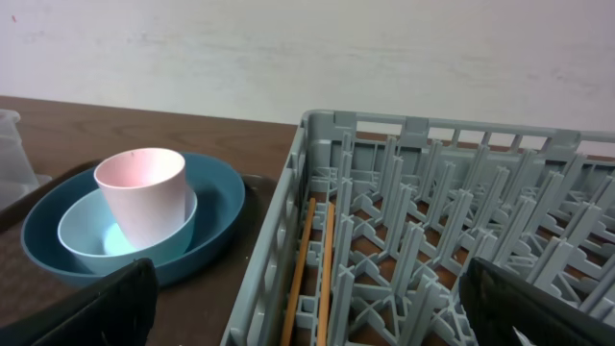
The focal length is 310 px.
the light-blue bowl at [90, 235] lateral offset from jaws (millimetres): 212 left
the pink cup lateral offset from jaws (millimetres): 168 left
end effector to the light-blue bowl at [90, 235] axial (millimetres): 177
tool tip to the pink cup along axis (millimetres): 211
